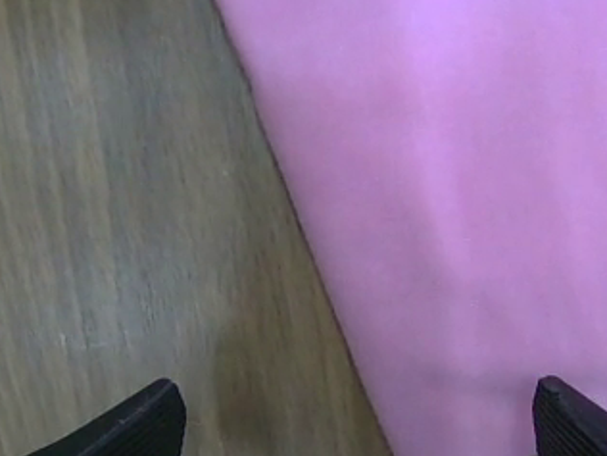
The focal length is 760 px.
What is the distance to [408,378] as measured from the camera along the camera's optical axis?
0.167 meters

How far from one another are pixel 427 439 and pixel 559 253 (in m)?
0.052

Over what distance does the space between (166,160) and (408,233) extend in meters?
0.055

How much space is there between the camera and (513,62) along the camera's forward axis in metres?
0.161

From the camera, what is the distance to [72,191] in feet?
0.565

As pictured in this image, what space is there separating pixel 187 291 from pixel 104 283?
1.8cm

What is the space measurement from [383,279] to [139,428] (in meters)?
0.065

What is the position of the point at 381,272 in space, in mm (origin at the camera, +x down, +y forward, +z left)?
(10, 167, -17)

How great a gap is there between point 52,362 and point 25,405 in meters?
0.012

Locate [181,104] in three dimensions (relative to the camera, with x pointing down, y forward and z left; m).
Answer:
(-0.026, 0.170, 0.026)

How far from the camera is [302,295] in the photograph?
0.560 feet

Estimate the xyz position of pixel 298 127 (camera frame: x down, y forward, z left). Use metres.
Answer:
(-0.021, 0.164, 0.001)

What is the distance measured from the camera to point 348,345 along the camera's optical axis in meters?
0.170

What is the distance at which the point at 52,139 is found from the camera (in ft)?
0.564

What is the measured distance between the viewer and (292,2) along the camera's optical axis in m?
0.161

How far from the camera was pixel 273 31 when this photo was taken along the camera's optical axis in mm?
162

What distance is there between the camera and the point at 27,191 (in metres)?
0.173

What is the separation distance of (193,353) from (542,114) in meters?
0.094
